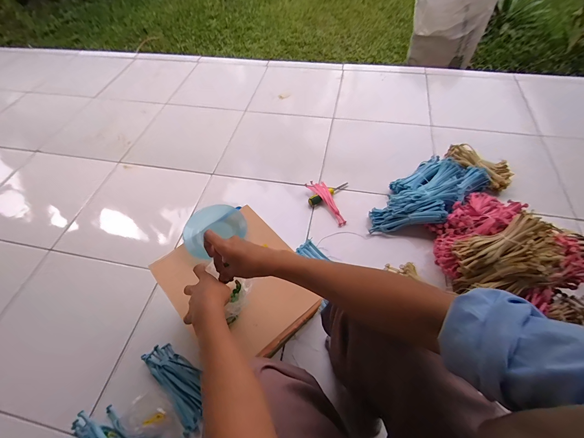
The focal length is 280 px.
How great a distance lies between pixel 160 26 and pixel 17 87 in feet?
3.764

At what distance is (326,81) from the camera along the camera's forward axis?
4.568 ft

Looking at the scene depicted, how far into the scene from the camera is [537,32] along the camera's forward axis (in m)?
1.586

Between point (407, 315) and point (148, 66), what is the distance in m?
1.770

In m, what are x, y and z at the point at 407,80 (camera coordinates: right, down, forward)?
(0.510, -0.611, 1.244)

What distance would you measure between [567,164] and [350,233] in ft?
2.850

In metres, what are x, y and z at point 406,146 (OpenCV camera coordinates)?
(0.446, -0.284, 1.099)

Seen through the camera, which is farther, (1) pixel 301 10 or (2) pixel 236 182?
(1) pixel 301 10

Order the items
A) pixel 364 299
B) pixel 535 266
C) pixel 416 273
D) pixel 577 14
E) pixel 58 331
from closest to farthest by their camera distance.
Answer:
pixel 364 299 < pixel 535 266 < pixel 416 273 < pixel 58 331 < pixel 577 14

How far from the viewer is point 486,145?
1099mm

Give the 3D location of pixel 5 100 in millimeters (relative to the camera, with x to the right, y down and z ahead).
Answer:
(-1397, -577, 1372)

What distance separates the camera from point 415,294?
29.5 cm

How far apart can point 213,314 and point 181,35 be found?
7.787ft

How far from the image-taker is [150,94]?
1498 millimetres

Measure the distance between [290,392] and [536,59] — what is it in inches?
87.42

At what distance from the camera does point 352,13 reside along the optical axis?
215.6cm

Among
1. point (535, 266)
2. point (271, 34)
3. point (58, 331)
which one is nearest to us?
point (535, 266)

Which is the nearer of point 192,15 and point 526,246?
point 526,246

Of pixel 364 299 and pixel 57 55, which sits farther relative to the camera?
pixel 57 55

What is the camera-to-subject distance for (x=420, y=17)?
1.385 metres

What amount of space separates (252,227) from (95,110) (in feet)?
3.443

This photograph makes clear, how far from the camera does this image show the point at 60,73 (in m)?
1.481

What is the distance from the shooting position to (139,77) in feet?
4.956
